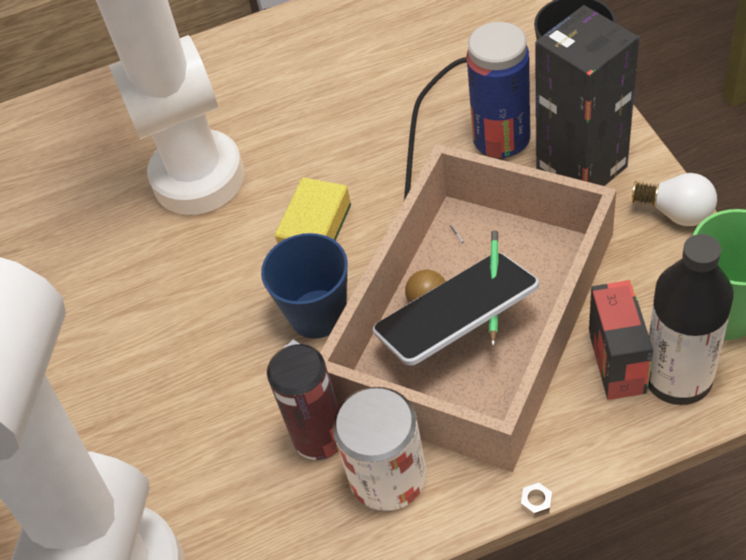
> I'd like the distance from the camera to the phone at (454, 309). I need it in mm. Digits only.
1086
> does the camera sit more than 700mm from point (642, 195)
yes
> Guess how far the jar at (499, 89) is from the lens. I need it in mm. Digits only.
1178
